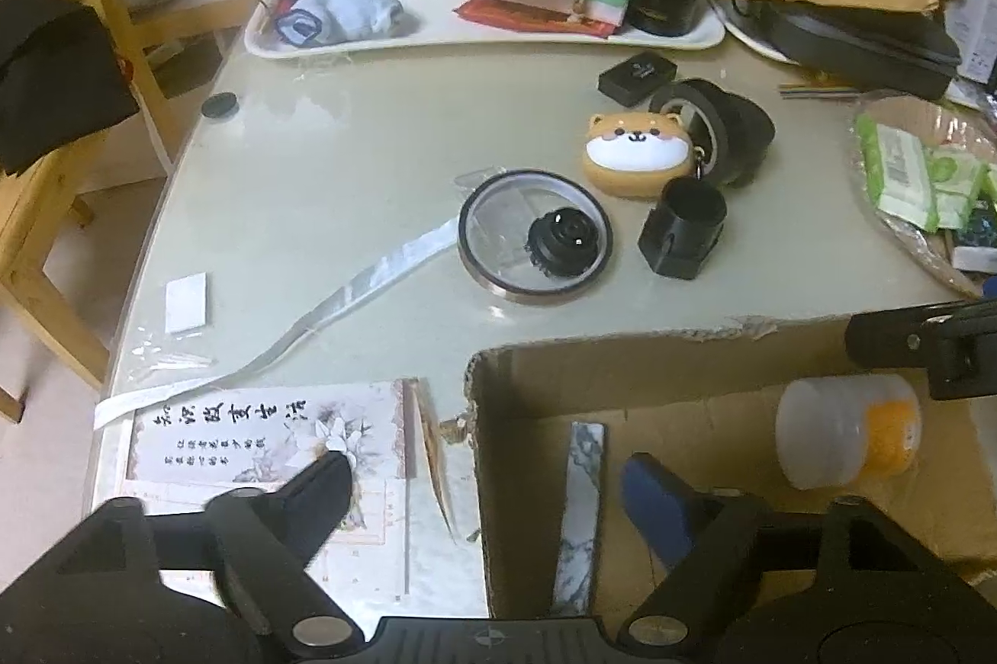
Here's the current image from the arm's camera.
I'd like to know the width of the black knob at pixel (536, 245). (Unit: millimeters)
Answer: Approx. 42 millimeters.
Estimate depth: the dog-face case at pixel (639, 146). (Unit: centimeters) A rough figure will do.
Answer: Approx. 31 centimeters.
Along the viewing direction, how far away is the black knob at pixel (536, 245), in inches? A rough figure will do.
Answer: Approx. 12 inches.
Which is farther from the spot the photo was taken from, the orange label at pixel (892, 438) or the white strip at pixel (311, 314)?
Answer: The white strip.
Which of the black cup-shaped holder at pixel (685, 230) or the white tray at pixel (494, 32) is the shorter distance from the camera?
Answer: The black cup-shaped holder.
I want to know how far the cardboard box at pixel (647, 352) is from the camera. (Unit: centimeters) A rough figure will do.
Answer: Approx. 22 centimeters.
